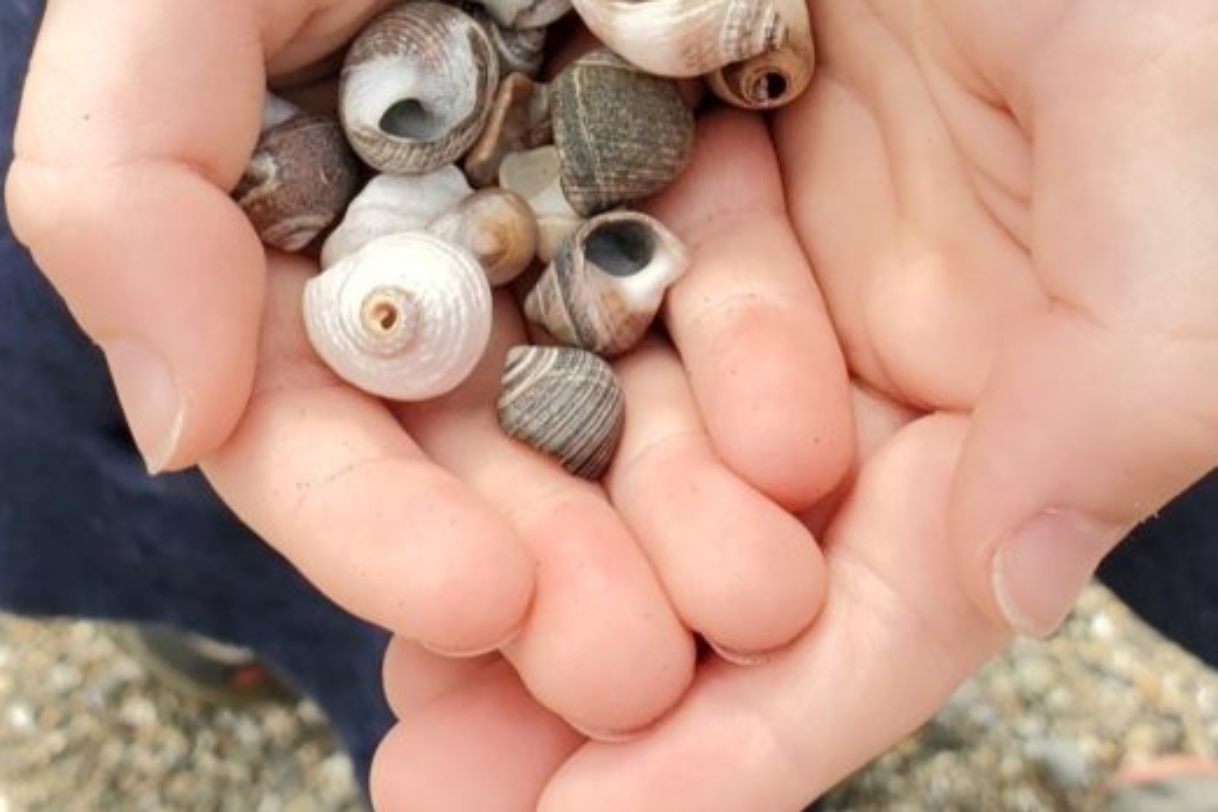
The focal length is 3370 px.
Prompt: Can you estimate how wide the white spiral snail shell at (402,316) actually is? (in mm)
Response: 15

